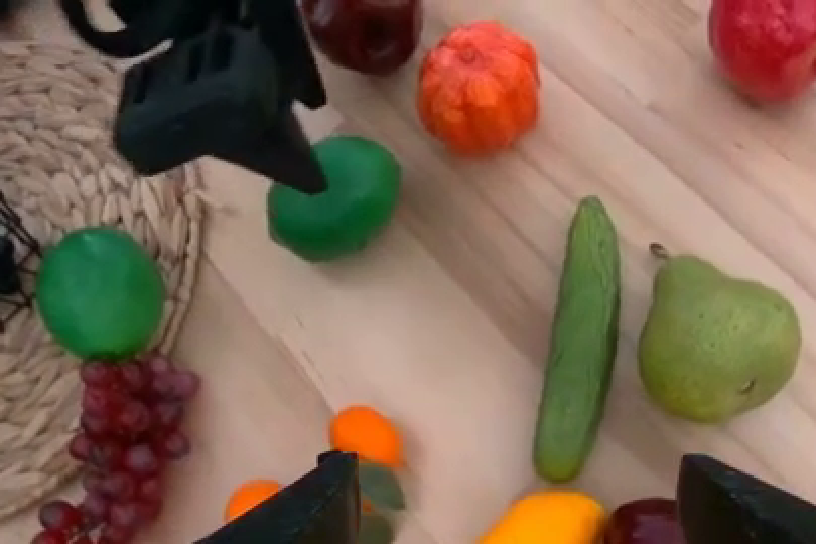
How long do you think the cucumber is? Round it. Use a full sentence.
Judging from the image, the cucumber is about 16 cm long.
Tell me if the pear at 720,343 would slide into a 6 cm opening without touching the sides. (Y/N)
N
So how far away from us is the pear at 720,343 in this picture? Round it. Use a full sentence.
From the lens, the pear at 720,343 is about 31 cm away.
Would you mind estimating how wide the cucumber is? Round it. Use a full sentence.
The physical width of the cucumber comes out to 4 cm.
